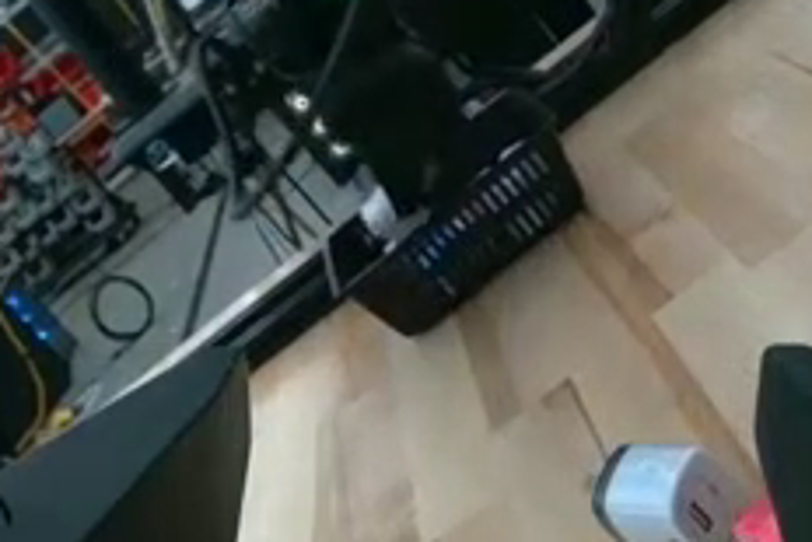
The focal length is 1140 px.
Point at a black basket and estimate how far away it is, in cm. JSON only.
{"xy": [516, 208], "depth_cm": 61.8}
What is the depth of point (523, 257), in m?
0.628
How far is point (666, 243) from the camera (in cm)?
53.0
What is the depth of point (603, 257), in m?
0.565
